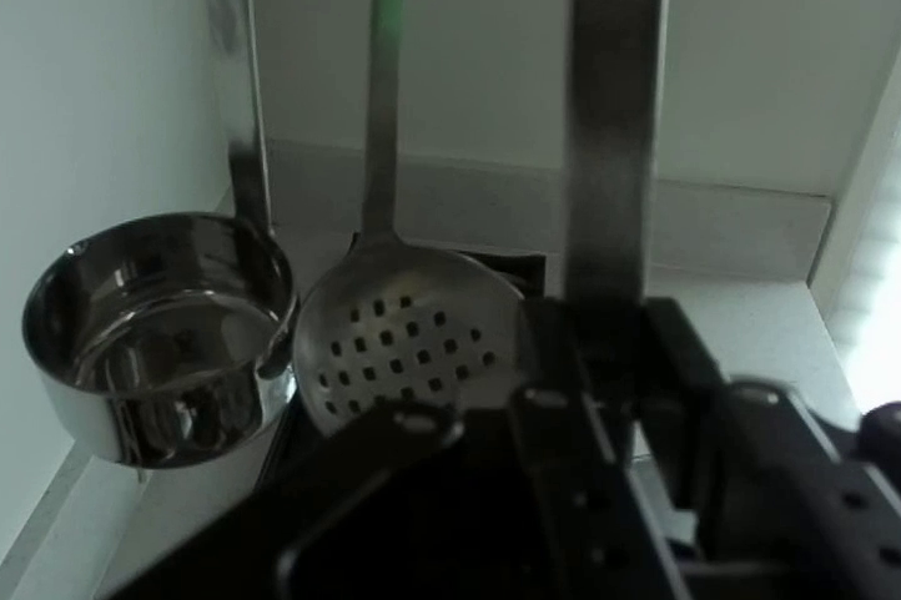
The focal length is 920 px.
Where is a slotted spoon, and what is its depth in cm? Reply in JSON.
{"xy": [408, 334], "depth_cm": 26.9}
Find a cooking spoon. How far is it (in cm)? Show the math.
Position in the image: (615, 61)
Opposite edges: (567, 56), (663, 58)
Size in the image = √((663 − 567)² + (58 − 56)²) = 96 px
True size ≈ 1.4 cm
Distance = focal length × true size / size in the image = 920 × 1.4 / 96 = 13.4 cm
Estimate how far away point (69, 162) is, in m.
0.59
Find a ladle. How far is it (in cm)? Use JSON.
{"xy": [159, 341], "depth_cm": 26.5}
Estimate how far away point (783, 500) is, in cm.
9.7
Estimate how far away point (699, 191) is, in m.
1.02
